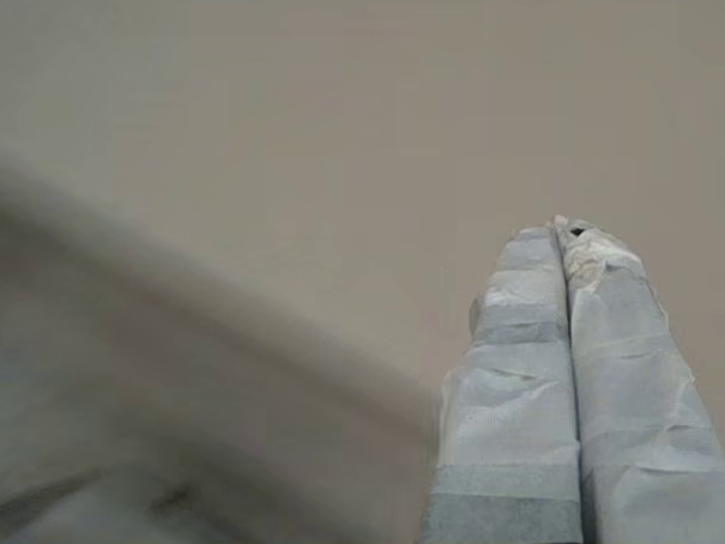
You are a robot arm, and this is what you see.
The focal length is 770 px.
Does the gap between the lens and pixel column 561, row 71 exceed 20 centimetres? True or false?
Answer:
true
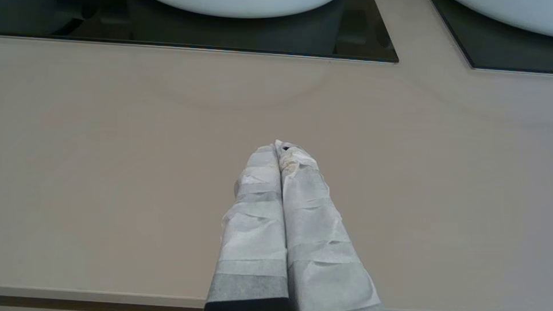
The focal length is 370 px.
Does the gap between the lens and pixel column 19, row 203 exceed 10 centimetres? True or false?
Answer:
true
